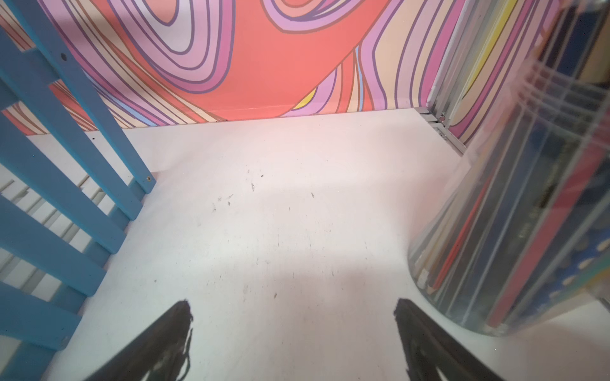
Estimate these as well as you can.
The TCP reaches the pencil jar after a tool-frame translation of 5 inches right, 0 inches up and 1 inch forward.
